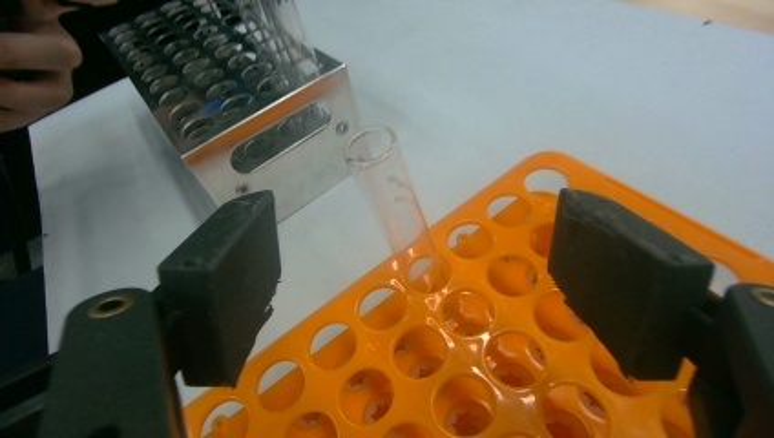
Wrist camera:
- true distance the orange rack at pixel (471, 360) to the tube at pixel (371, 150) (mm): 77
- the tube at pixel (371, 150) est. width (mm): 14
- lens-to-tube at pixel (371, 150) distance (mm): 106
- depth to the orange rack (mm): 131
